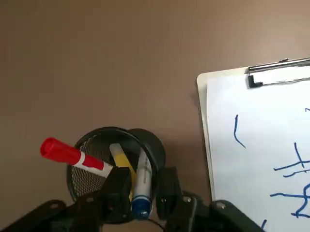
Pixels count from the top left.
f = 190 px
### Check whether the distance from the camera to the yellow pen at (121, 162) is below 40 cm. Write 1 for yes and 0 for no.
1

### Compute the depth of the red-topped pen at (72, 154) in camera coordinates.
16.9 cm

### Let me know the depth of point (251, 140).
24.1 cm

### Tell me the distance between the red-topped pen at (72, 154) and the yellow pen at (121, 162).
6.5 cm

### Looking from the camera, how much further away is point (135, 11) than point (49, 145)?
12.4 cm

### Tell me how far into the scene point (8, 209) sits, measured from the camera.
29.9 cm

### How far are point (49, 145) and point (209, 74) from each other?
20.6 cm

